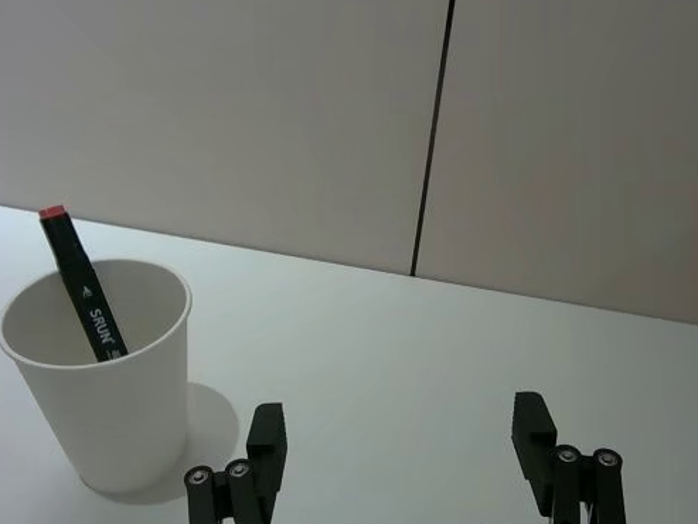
Prompt: i need the depth for the surface at column 94, row 125
(in inches) Digits only.
Response: 20.1

Prompt: So which is further, the surface at column 496, row 6 or the red-tipped black marker at pixel column 84, row 288?
Response: surface at column 496, row 6

Prompt: How far does the surface at column 402, row 298 lie from the point of view of this shot? (in inches) Digits only.
Response: 20.0

Prompt: Given 6.1 inches, is the surface at column 183, row 502 nearer the camera than that?
Response: no

Prompt: How far away does the surface at column 404, row 376 sit from the point where this was shot? (in inches) Digits only.
Response: 16.9

